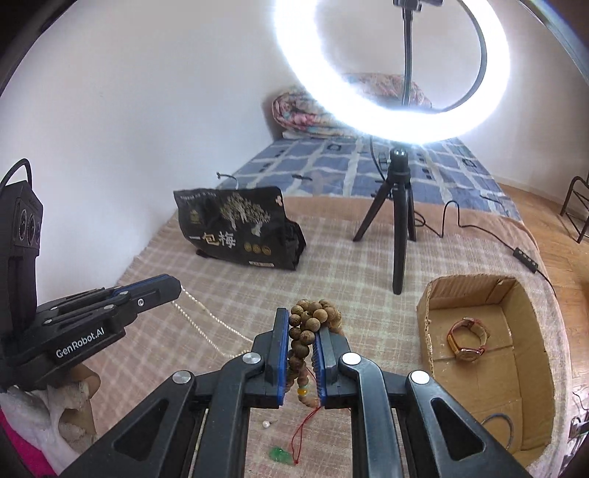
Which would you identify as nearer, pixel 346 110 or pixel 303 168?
pixel 346 110

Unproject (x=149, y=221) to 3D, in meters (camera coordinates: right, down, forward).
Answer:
(-0.403, -0.092, 0.523)

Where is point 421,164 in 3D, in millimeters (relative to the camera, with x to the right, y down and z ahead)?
(444, -323, 667)

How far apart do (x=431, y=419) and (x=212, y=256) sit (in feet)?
1.484

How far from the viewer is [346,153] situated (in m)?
0.790

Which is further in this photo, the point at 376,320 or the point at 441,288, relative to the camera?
the point at 376,320

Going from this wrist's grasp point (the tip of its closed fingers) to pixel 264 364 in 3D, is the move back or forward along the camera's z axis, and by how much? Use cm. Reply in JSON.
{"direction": "back", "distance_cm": 5.3}

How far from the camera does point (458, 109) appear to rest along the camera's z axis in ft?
0.533

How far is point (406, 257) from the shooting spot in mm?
362

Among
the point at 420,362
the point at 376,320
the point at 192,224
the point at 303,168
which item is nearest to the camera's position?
the point at 420,362

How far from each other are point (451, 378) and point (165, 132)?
81.4 cm

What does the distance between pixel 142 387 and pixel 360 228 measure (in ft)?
1.512

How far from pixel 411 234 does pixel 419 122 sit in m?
0.229

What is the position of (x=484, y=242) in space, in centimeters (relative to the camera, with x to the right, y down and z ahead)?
(38.3, -2.6, 34.3)

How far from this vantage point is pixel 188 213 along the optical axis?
0.391 metres

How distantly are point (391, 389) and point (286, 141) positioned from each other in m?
1.150

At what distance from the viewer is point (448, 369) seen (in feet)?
0.683

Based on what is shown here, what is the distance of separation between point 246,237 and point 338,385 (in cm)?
32.6

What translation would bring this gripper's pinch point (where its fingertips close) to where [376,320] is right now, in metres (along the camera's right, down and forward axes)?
(0.109, 0.053, 0.159)

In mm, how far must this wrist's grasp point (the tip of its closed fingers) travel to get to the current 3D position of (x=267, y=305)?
218

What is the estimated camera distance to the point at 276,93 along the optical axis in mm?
1010

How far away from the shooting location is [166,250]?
48.7cm

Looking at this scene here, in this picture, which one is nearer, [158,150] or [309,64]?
[309,64]

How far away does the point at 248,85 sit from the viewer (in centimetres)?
78.4

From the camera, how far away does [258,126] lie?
3.049ft

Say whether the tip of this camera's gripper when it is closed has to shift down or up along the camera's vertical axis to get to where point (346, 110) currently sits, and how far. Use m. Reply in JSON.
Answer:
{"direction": "up", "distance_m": 0.192}

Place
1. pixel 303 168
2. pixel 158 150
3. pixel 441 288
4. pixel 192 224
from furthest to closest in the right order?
1. pixel 303 168
2. pixel 158 150
3. pixel 192 224
4. pixel 441 288
